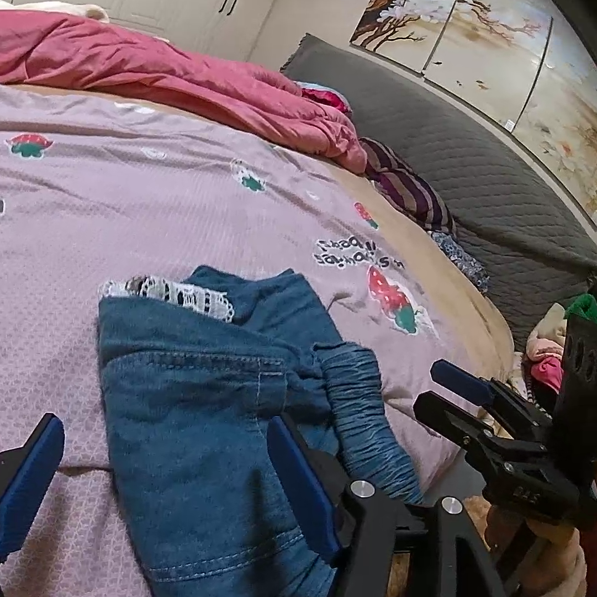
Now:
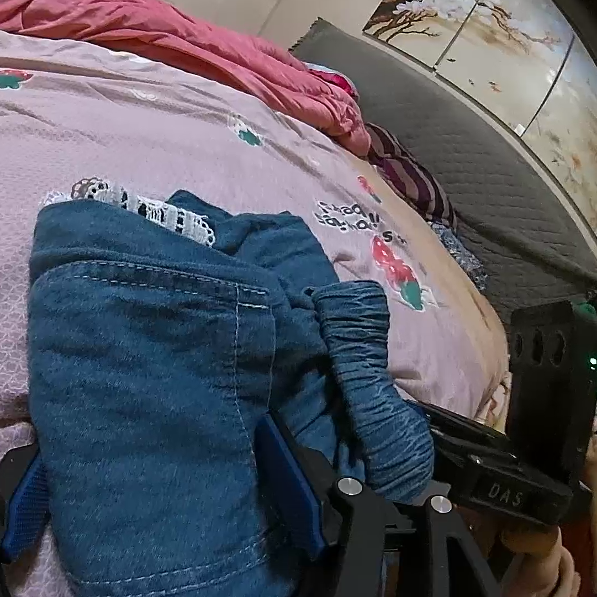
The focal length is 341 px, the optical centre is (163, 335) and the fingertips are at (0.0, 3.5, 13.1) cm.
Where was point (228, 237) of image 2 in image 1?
[243, 308]
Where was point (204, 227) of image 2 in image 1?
[225, 303]
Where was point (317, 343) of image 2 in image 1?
[324, 404]
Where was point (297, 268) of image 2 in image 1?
[300, 324]
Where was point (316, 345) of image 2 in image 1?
[322, 406]
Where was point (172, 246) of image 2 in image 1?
[207, 330]
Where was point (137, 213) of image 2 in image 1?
[178, 303]
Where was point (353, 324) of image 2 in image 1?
[352, 387]
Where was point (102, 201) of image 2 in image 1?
[154, 297]
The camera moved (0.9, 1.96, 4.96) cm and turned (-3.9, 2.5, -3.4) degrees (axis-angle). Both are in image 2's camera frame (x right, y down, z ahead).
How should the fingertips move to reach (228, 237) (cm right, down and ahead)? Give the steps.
Same point in image 1: (243, 308)
Lens distortion: small
Without the rotation = (243, 308) rotated by (3.9, -2.5, 3.4) degrees = (230, 289)
Disparity in y = 289 − 237 = 52 px
Pixels from centre = 289 − 335 = -46 px
Depth = (focal length × move down − pixels from centre × move ahead) / disparity = (341 × 1.96 − (-46) × 4.96) / 52 = (668.36 − (-228.16)) / 52 = 896.52 / 52 = 17.2 cm
Right of the camera ≈ 3.5 cm
Down from the camera ≈ -5.2 cm
Offset = (right, down, depth) − fingertips = (3.5, -5.2, 17.2) − (0.0, 3.5, 13.1) = (3.5, -8.7, 4.1) cm
Between the fingers? no
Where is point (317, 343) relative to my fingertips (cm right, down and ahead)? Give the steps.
Same point in image 1: (324, 404)
Lens distortion: too large to triangulate
Depth ≈ 11.2 cm
Right of the camera ≈ 5.5 cm
Down from the camera ≈ 0.3 cm
Offset = (right, down, depth) − fingertips = (5.5, 0.3, 11.2) − (0.0, 3.5, 13.1) = (5.5, -3.2, -1.9) cm
Between the fingers? no
